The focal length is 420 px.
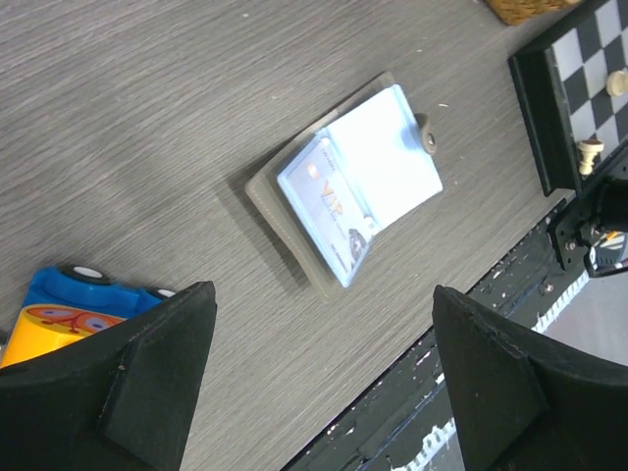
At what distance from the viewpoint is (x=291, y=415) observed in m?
0.343

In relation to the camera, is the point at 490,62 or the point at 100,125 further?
the point at 490,62

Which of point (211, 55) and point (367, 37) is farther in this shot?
point (367, 37)

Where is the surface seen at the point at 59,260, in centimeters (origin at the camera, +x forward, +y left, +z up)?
(24.6, 14.5, -1.4)

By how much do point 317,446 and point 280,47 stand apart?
1.040 ft

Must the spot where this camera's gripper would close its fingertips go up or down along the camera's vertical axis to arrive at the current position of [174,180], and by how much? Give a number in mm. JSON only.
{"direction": "up", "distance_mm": 54}

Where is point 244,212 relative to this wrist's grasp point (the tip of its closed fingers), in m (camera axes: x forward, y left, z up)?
(0.146, 0.050, 0.035)

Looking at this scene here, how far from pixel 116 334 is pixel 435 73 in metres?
0.339

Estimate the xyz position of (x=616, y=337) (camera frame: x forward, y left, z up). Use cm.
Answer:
(59.3, -44.0, -14.7)

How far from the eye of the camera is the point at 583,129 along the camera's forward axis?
16.11 inches

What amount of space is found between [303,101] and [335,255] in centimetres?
11.2

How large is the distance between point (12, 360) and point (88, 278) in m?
0.060

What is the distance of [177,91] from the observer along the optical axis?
261 millimetres

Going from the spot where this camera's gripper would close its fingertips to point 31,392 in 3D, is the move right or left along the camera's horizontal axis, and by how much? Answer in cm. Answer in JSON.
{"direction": "left", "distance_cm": 4.1}

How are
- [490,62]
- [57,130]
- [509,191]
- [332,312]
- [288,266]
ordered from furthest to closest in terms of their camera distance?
[509,191], [490,62], [332,312], [288,266], [57,130]

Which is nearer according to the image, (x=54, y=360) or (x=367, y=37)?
(x=54, y=360)

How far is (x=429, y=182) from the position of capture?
34.1 centimetres

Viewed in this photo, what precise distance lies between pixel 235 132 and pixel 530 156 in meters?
0.318

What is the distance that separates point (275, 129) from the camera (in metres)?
0.295

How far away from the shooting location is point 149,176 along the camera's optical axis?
0.262 m

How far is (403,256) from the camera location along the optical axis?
373mm

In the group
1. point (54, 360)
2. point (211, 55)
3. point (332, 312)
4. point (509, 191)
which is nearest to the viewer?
point (54, 360)

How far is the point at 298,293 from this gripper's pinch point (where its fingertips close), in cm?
18.1

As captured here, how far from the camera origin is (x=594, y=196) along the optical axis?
1.587ft

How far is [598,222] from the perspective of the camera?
490 mm

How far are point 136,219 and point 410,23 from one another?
255mm

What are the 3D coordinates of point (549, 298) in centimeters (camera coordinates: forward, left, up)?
(49.0, -27.9, -7.5)
